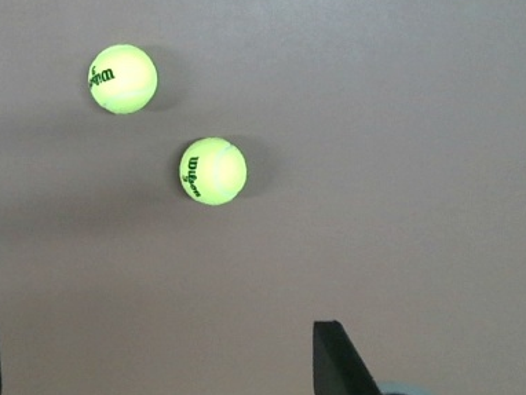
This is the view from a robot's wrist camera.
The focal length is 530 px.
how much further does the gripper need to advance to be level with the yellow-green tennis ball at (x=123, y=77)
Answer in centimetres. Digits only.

35.0

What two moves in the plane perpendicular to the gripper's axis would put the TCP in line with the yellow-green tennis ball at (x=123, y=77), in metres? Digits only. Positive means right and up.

[-0.050, 0.077]

